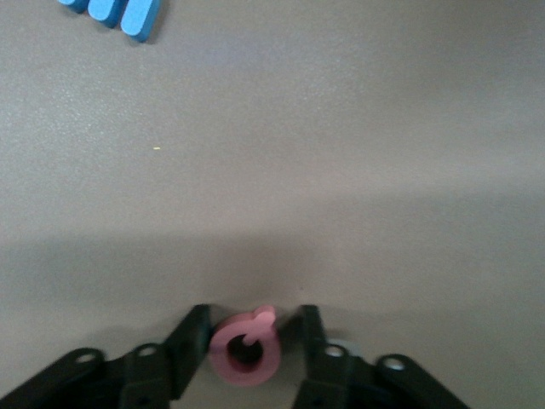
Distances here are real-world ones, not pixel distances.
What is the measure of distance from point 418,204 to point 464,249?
0.098 feet

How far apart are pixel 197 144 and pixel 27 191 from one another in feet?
0.26

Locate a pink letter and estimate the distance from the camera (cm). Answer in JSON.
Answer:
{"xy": [245, 353], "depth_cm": 15.0}

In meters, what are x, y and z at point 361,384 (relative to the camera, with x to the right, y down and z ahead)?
(0.028, 0.057, 0.105)

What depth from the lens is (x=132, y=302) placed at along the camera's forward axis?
0.491 feet

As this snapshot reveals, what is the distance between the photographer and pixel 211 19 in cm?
13.5

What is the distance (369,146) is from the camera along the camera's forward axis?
0.466 ft

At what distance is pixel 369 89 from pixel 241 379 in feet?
0.45

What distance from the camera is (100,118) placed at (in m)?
0.14

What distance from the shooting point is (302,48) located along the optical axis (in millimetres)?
137

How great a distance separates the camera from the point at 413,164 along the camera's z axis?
0.470 feet

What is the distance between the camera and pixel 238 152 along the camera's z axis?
142mm

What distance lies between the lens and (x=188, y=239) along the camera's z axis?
14.6 cm

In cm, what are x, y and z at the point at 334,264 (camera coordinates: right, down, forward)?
(2.6, 2.5, 14.8)

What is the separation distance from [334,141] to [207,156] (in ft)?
0.18
